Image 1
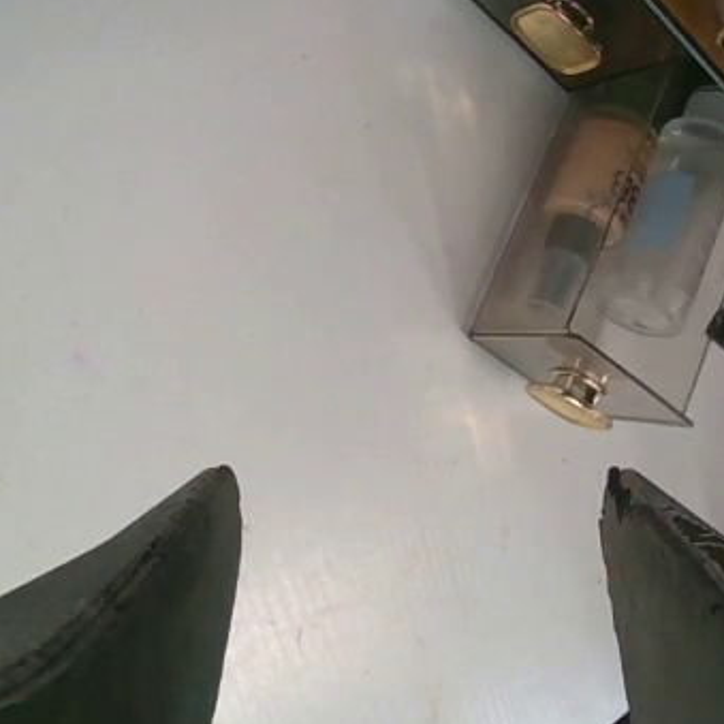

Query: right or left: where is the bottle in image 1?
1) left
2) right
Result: 2
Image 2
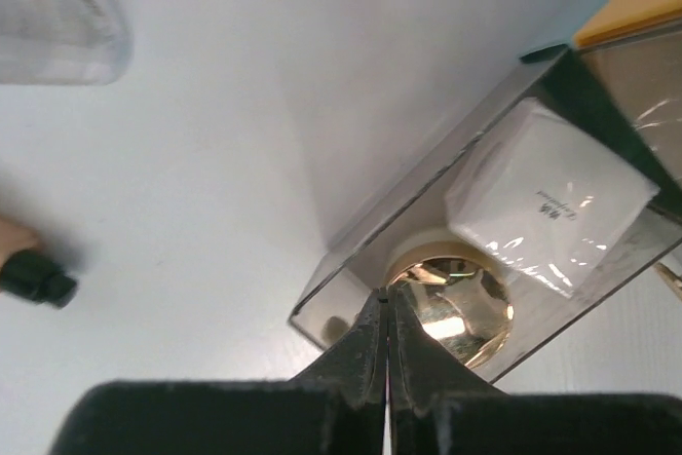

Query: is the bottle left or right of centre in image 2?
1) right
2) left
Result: 2
